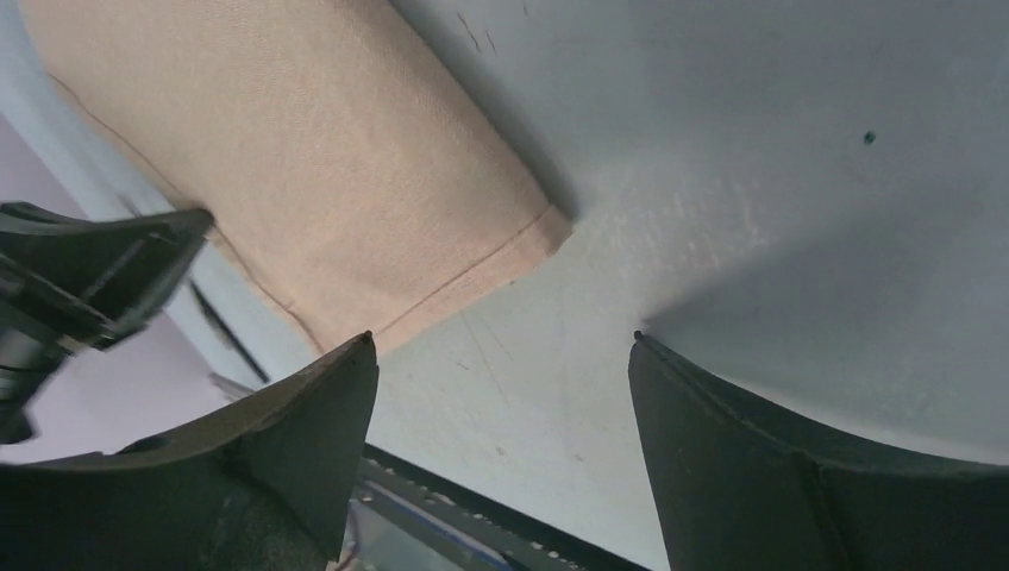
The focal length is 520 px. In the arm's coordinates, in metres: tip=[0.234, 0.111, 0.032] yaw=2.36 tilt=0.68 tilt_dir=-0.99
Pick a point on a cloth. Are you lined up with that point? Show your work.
Cloth: at (288, 112)
Spot straight below the gripper: (548, 299)
Offset right in the picture: about -0.113 m
Offset up in the picture: about 0.032 m
Picture right, in the arm's axes = (cos(yaw), sin(yaw)) = (cos(2.36), sin(2.36)) = (-0.710, 0.704)
Picture up, in the arm's axes = (-sin(yaw), cos(yaw)) = (-0.704, -0.710)
Move = offset right * picture right + offset up * picture up = -0.113 * (-0.710, 0.704) + 0.032 * (-0.704, -0.710) = (0.058, -0.102) m
Goal = tip + move = (0.234, 0.111) + (0.058, -0.102) = (0.292, 0.009) m
Length of the move = sqrt(0.058^2 + (-0.102)^2) = 0.117 m
Lined up (within 0.02 m)? 0.117 >= 0.02, so no
